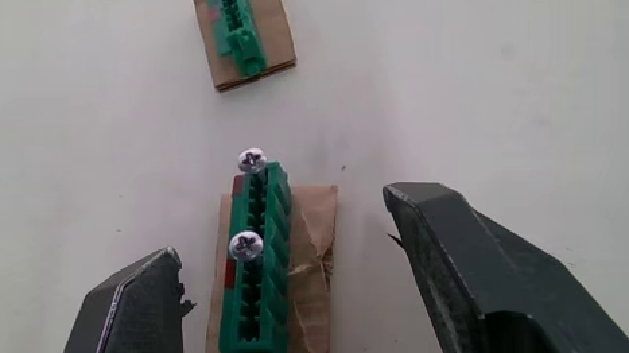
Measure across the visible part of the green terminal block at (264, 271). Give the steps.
Physical size ~ 1.2 cm
Endpoints: (225, 271), (287, 272)
Size in the image = sqrt((287 - 225)**2 + (272 - 271)**2) = 62 px
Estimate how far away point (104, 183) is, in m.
0.149
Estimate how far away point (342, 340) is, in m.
0.102
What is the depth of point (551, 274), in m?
0.066
